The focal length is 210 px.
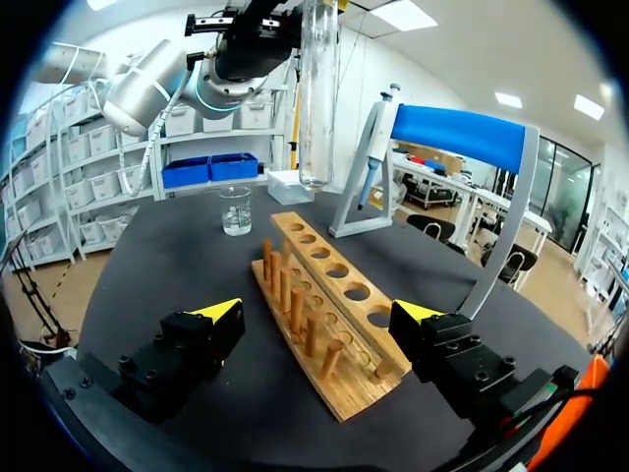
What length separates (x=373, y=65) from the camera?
227.8cm

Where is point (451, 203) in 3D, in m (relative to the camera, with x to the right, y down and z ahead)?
(2.555, -0.503, 3.377)

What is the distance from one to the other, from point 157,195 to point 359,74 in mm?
2835

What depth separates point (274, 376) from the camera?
0.16 metres

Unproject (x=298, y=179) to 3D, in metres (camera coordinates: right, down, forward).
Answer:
(-0.055, -0.134, 0.546)

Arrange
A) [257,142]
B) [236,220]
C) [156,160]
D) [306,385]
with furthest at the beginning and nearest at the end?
[257,142]
[156,160]
[236,220]
[306,385]

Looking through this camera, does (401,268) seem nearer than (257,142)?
Yes

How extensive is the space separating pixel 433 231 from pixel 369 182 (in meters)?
0.95

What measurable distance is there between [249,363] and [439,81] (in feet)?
16.57

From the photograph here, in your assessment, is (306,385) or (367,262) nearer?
(306,385)

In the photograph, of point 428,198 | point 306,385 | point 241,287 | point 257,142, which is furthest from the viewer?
point 428,198

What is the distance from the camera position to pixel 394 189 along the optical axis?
281.6 centimetres

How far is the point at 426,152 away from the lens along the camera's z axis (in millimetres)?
2761

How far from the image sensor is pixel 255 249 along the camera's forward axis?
350 mm

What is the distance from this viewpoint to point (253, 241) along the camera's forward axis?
37.2 cm

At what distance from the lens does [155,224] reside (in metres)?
0.39

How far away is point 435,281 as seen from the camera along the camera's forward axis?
0.30 metres

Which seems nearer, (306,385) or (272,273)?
(306,385)

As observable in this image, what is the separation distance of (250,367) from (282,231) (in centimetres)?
15.5

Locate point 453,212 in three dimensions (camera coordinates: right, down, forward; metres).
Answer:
(2.359, -0.286, 3.070)

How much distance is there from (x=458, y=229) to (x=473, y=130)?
1722 millimetres

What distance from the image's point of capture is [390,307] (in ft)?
0.46

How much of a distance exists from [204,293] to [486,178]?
20.366 feet
